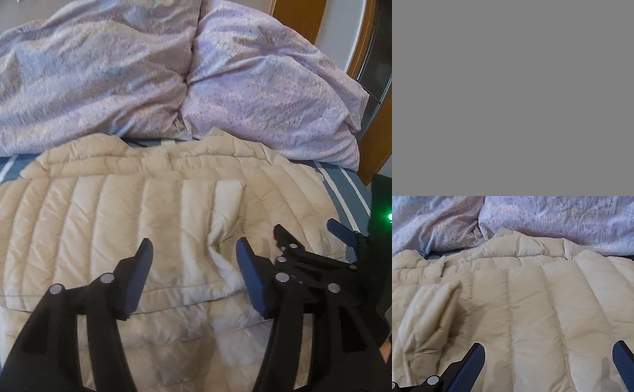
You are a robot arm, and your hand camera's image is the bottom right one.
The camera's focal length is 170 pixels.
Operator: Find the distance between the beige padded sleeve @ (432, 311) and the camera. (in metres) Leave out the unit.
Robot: 0.143
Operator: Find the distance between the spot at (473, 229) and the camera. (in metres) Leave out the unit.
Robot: 0.345
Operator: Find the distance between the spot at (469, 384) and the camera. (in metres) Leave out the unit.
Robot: 0.089
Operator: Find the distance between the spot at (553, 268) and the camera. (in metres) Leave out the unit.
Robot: 0.213
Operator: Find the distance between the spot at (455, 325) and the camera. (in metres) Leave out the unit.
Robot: 0.174
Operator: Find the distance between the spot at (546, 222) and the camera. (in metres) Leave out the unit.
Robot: 0.278
